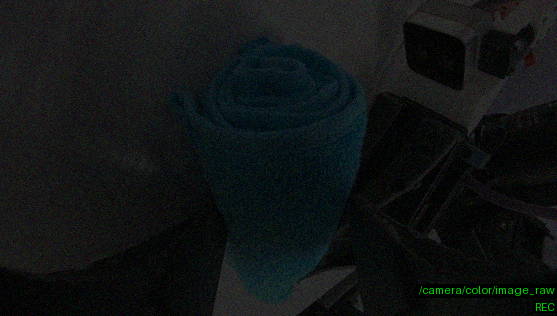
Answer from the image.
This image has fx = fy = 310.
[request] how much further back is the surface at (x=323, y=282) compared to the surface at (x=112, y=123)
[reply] 27.8 cm.
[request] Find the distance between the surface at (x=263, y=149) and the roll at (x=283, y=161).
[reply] 0.7 cm.
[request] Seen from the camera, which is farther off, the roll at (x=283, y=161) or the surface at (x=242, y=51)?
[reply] The surface at (x=242, y=51).
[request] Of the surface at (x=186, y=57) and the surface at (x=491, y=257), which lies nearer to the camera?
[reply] The surface at (x=186, y=57).
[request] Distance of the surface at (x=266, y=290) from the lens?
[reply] 15.3 cm.
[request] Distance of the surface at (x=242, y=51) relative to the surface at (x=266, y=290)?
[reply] 11.1 cm.
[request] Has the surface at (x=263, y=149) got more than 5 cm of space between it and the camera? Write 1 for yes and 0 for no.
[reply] 1
